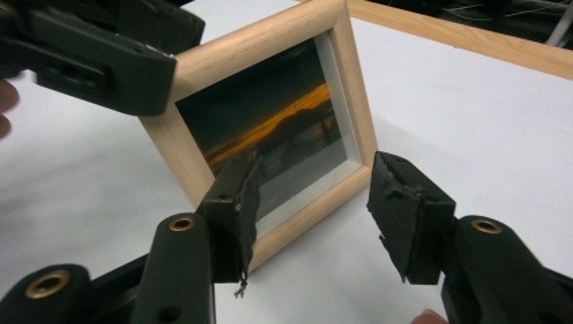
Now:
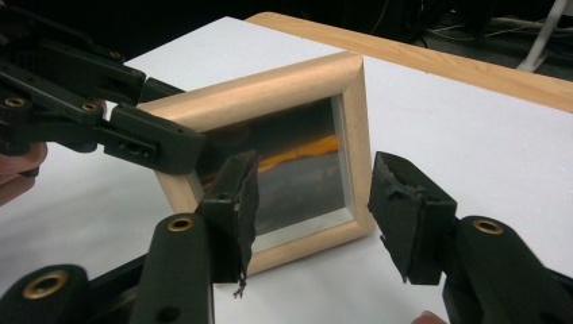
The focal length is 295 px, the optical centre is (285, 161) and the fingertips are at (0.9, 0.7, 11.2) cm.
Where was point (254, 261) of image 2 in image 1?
[257, 251]
